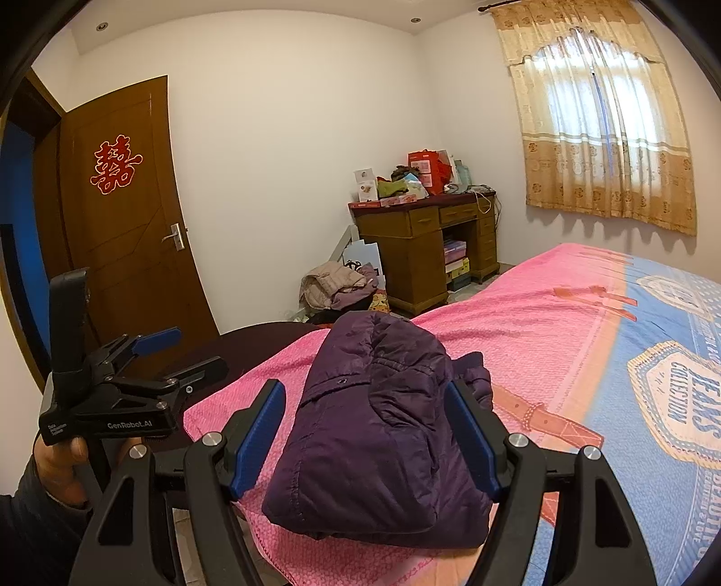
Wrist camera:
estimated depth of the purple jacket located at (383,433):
198 mm
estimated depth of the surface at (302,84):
1395 mm
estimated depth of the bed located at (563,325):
468 mm
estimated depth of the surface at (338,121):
1621 mm
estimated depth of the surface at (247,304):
1636 mm
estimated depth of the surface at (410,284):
1679 mm
